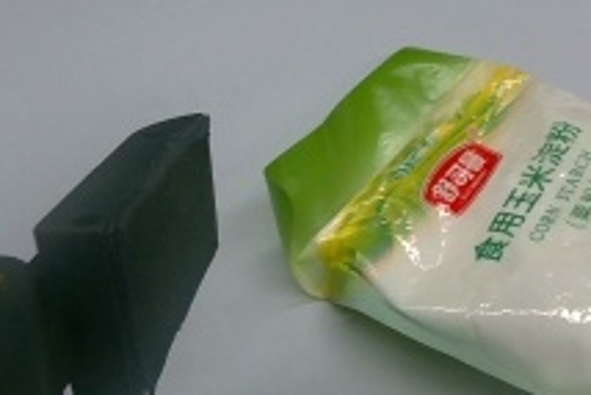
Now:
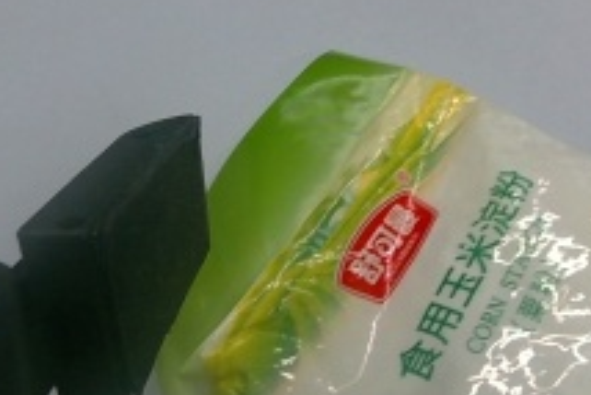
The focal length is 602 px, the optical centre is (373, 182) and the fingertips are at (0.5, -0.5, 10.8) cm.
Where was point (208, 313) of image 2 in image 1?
[321, 212]
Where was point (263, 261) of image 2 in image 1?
[364, 179]
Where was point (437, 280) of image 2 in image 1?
[504, 197]
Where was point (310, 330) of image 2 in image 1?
[403, 227]
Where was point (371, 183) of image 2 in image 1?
[448, 132]
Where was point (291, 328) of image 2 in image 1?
[387, 226]
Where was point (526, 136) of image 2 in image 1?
[573, 103]
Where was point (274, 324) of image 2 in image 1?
[374, 222]
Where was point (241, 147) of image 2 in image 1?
[341, 105]
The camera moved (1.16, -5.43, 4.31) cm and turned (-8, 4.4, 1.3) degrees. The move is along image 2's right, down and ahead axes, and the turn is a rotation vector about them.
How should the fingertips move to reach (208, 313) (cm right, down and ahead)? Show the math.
Match in image 1: (321, 212)
Lens distortion: small
Corrected for the turn = (321, 212) rotated by (8, -4.4, -1.3) degrees = (273, 129)
Shift in y = 129 - 313 = -184 px
Pixels from centre = 129 - 182 = -53 px
Depth = (focal length · move down - pixels from centre · move ahead) / shift = (602 · (-5.43) - (-53) · 4.31) / (-184) = (-3268.86 - (-228.43)) / (-184) = -3040.43 / (-184) = 16.5 cm
Right of the camera = (x - centre x) · depth / focal length = (208 - 373) · 16.5 / 602 = -4.5 cm
Down from the camera = (y - centre y) · depth / focal length = (313 - 182) · 16.5 / 602 = 3.6 cm
From the fingertips = (right, down, depth) - fingertips = (-4.5, 3.6, 16.5) - (0.5, -0.5, 10.8) = (-5.0, 4.1, 5.7) cm
If I closed now, would that point be between the fingertips? no
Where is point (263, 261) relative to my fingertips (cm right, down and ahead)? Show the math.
Match in image 1: (364, 179)
Lens distortion: small
Corrected for the turn = (364, 179) rotated by (8, -4.4, -1.3) degrees = (316, 95)
Shift in y = 95 - 261 = -166 px
Pixels from centre = 95 - 182 = -87 px
Depth = (focal length · move down - pixels from centre · move ahead) / shift = (602 · (-5.43) - (-87) · 4.31) / (-166) = (-3268.86 - (-374.97)) / (-166) = -2893.89 / (-166) = 17.4 cm
Right of the camera = (x - centre x) · depth / focal length = (263 - 373) · 17.4 / 602 = -3.2 cm
Down from the camera = (y - centre y) · depth / focal length = (261 - 182) · 17.4 / 602 = 2.3 cm
From the fingertips = (right, down, depth) - fingertips = (-3.2, 2.3, 17.4) - (0.5, -0.5, 10.8) = (-3.7, 2.8, 6.6) cm
If I closed now, would that point be between the fingertips? no
